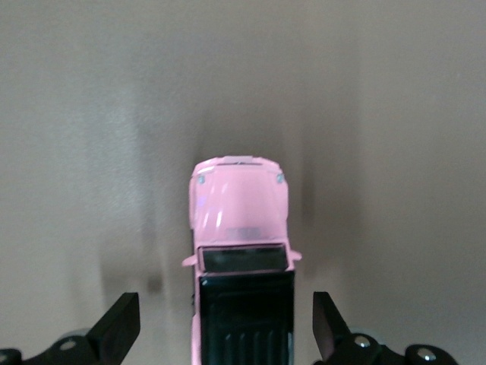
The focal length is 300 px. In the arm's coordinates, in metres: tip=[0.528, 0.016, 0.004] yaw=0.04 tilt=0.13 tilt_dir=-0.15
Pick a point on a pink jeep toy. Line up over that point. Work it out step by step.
Pink jeep toy: pixel (241, 260)
Spot straight below the gripper: (226, 297)
Error right in the image ≈ 0.006 m
Error up in the image ≈ 0.032 m
Image right, in the arm's axes = (cos(yaw), sin(yaw)) = (cos(0.04), sin(0.04)) = (0.999, 0.040)
Image up, in the arm's axes = (-sin(yaw), cos(yaw)) = (-0.040, 0.999)
Move = error right * image right + error up * image up = 0.006 * (0.999, 0.040) + 0.032 * (-0.040, 0.999) = (0.005, 0.032) m
Goal = tip + move = (0.528, 0.016) + (0.005, 0.032) = (0.533, 0.048) m
Length of the move = sqrt(0.005^2 + 0.032^2) = 0.032 m
Lined up already (within 0.02 m)? 0.032 >= 0.02, so no
